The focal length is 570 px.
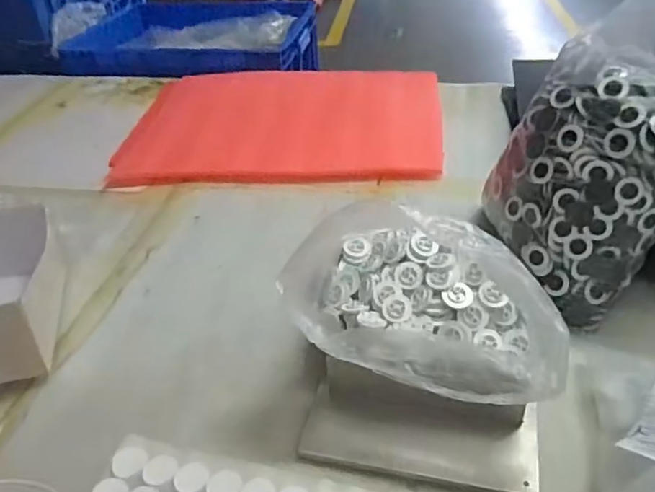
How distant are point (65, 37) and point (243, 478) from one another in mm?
1177

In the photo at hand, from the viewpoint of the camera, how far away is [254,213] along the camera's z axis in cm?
81.9

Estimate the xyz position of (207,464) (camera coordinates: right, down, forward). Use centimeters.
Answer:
(-9.8, 17.9, 47.4)

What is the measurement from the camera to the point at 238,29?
1.485m

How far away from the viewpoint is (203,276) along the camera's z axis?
715 mm

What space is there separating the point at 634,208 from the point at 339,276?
292 millimetres

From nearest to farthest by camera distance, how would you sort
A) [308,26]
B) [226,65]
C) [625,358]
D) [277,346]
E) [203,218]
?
[625,358] → [277,346] → [203,218] → [226,65] → [308,26]

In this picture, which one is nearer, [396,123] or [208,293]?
[208,293]

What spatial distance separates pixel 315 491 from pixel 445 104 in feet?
2.703

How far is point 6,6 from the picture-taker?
1.357 m

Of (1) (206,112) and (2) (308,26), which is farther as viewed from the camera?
(2) (308,26)

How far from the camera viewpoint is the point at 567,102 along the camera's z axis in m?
0.571

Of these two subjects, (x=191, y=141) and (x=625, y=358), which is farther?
(x=191, y=141)

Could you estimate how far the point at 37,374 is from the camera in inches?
22.43

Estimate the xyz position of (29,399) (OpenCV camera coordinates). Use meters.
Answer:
(-0.287, 0.148, 0.561)

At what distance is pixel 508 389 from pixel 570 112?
296 millimetres

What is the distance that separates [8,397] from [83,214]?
0.311 metres

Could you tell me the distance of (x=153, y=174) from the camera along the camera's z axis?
89.8cm

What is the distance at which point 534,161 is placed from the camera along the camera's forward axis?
594 mm

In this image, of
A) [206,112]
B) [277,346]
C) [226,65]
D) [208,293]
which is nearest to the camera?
[277,346]

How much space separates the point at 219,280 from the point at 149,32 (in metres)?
1.022

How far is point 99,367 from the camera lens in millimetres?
589

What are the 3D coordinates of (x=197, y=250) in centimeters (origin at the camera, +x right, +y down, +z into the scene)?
(-17.0, 0.6, 75.6)
